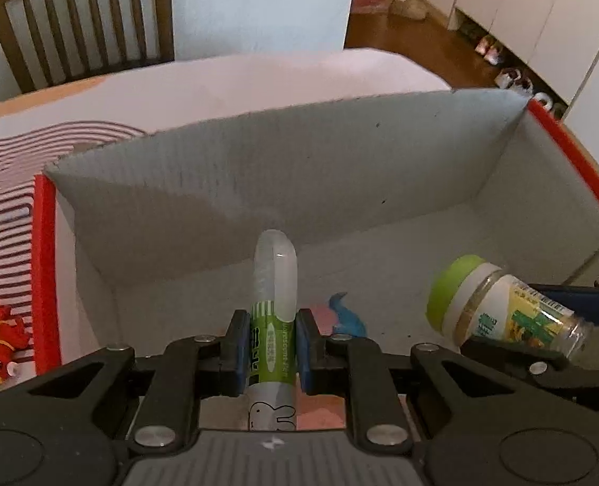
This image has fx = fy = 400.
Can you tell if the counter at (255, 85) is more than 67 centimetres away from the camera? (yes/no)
no
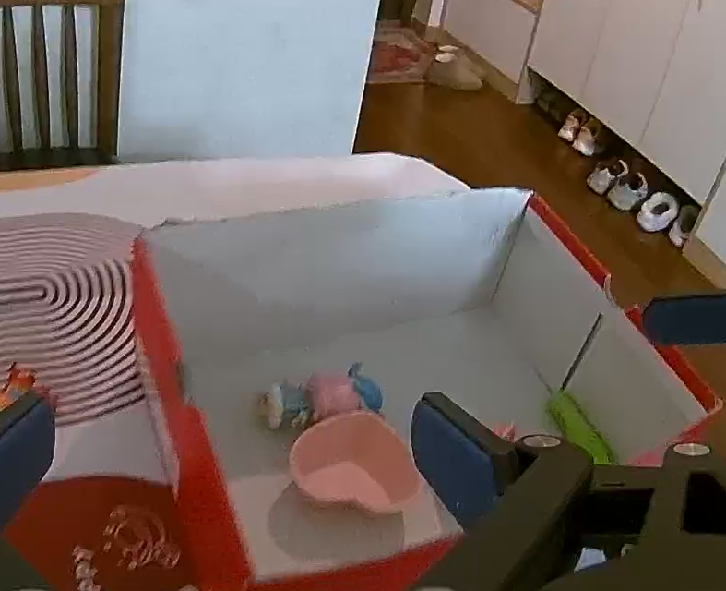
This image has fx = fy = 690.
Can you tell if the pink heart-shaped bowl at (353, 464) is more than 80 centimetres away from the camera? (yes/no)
no
